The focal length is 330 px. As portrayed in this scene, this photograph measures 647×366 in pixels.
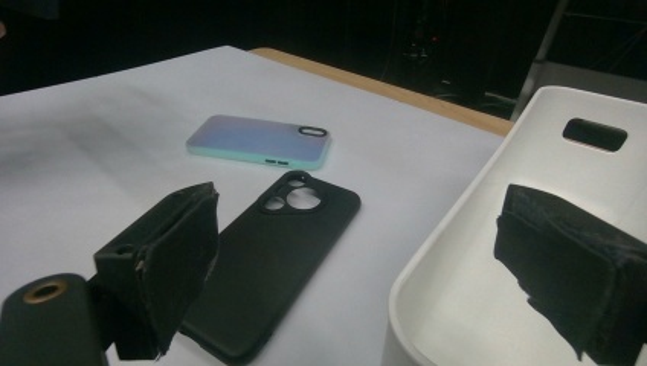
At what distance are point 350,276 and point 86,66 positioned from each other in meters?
1.186

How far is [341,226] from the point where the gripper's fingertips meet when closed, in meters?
0.146

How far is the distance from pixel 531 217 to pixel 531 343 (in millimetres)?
161

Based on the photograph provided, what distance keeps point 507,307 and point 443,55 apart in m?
2.088

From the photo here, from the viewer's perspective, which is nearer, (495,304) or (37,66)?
(495,304)

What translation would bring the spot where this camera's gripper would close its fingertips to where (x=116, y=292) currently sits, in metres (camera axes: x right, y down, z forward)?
(-0.048, 0.013, -0.050)

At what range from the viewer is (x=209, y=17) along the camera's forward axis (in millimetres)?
1298

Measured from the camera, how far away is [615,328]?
6.0 cm

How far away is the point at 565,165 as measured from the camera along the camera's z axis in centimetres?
28.9

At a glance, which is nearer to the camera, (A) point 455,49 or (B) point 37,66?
(B) point 37,66

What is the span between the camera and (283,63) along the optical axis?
0.636 m

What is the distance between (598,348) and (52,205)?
358 mm

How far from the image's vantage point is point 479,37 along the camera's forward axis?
163.4 cm

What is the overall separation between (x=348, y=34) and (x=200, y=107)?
1283 millimetres

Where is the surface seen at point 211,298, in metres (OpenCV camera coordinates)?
(-0.069, 0.072, 0.205)

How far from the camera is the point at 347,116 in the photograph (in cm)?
42.7

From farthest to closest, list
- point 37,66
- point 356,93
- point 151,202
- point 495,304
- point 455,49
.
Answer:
point 455,49 → point 37,66 → point 356,93 → point 151,202 → point 495,304

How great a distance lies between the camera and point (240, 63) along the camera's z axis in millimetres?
586

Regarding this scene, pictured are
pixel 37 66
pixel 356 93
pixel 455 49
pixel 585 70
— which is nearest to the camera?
pixel 356 93

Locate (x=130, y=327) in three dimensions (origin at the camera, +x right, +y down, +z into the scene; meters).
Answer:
(-0.038, 0.029, 0.065)

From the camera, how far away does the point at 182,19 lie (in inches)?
47.92

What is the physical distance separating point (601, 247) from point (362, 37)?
1.663 metres

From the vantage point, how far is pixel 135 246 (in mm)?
64

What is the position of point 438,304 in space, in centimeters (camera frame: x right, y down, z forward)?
(7.4, 7.7, 21.0)

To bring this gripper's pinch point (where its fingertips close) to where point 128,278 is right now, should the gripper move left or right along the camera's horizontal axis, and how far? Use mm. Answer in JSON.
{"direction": "left", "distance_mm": 45}

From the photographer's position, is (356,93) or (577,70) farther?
(577,70)

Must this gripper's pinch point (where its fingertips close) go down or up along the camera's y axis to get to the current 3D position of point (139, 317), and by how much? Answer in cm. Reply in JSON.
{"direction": "down", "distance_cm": 1.8}
